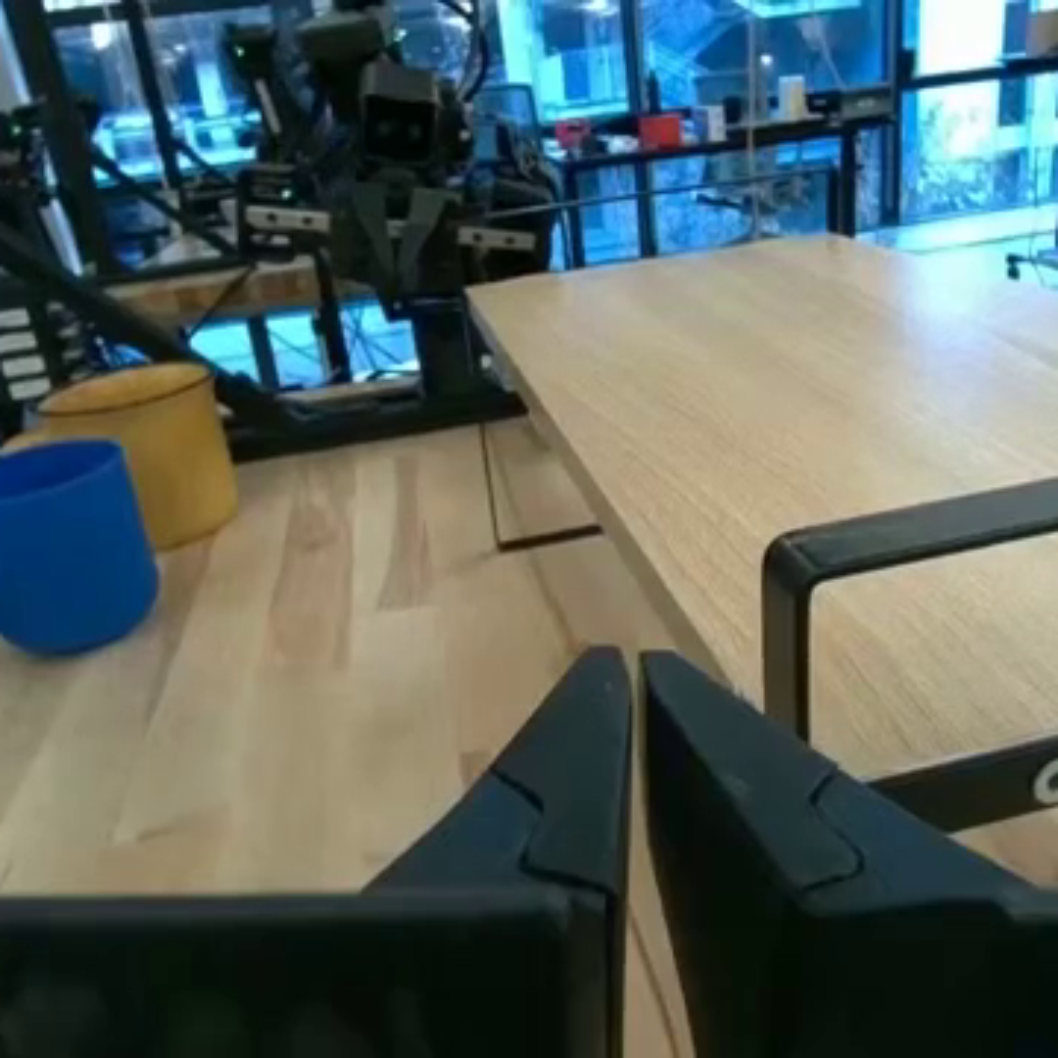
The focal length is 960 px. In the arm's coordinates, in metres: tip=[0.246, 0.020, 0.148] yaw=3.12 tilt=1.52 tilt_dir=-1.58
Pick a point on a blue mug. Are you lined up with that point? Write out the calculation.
Blue mug: pixel (42, 512)
Spot straight below the gripper: below the image
Offset right in the image ~ -0.269 m
Offset up in the image ~ 0.321 m
Image right, in the arm's axes = (cos(yaw), sin(yaw)) = (cos(3.12), sin(3.12)) = (-1.000, 0.022)
Image up, in the arm's axes = (-sin(yaw), cos(yaw)) = (-0.022, -1.000)
Move = offset right * image right + offset up * image up = -0.269 * (-1.000, 0.022) + 0.321 * (-0.022, -1.000) = (0.262, -0.327) m
Target = tip + move = (0.246, 0.020) + (0.262, -0.327) = (0.508, -0.307) m
Length of the move = sqrt(0.262**2 + (-0.327)**2) = 0.419 m
Lined up (within 0.02 m)? 0.419 >= 0.02, so no
